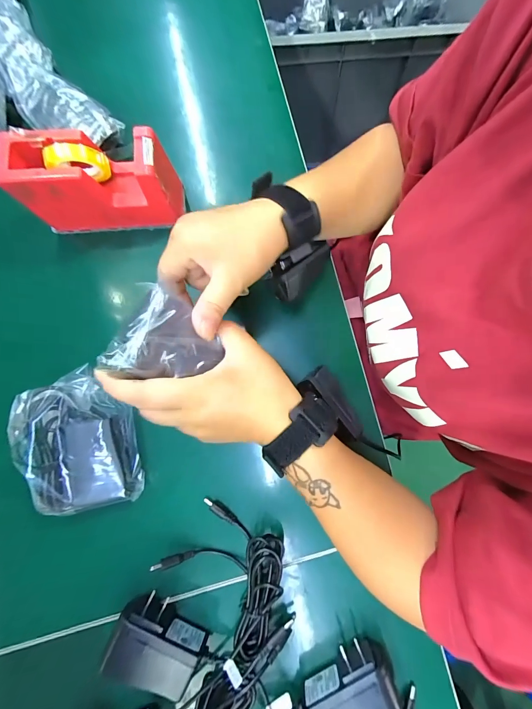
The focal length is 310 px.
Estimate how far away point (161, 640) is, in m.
0.234
